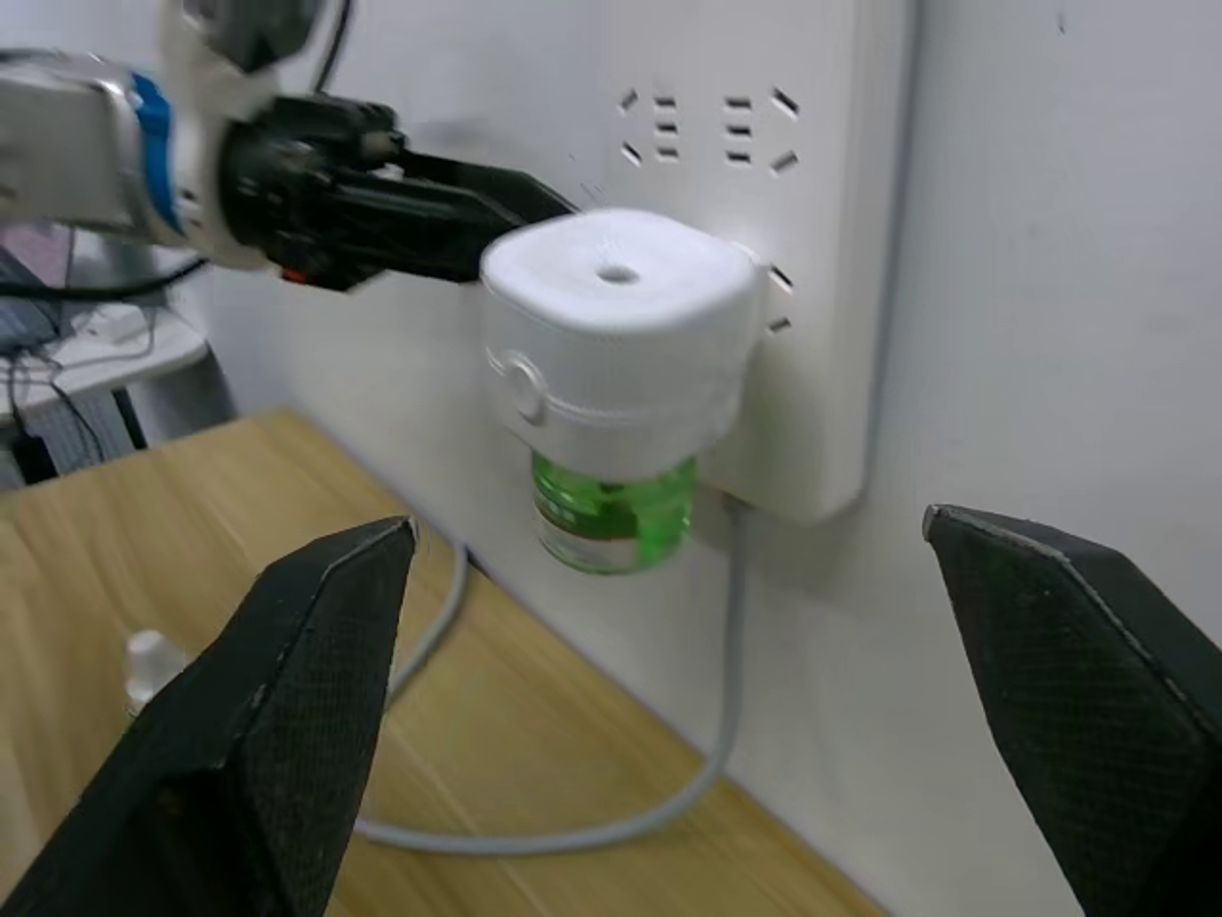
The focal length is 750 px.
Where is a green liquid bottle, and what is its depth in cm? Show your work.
Pixel: (600, 526)
Opposite edges: (537, 512), (688, 518)
Size in pixels = sqrt((688 - 537)^2 + (518 - 512)^2) = 151 px
Physical size ≈ 3.9 cm
Depth = focal length * physical size / size in pixels = 750 * 3.9 / 151 = 19.4 cm
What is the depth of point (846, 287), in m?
0.17
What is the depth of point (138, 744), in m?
0.06
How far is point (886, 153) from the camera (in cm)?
16.7
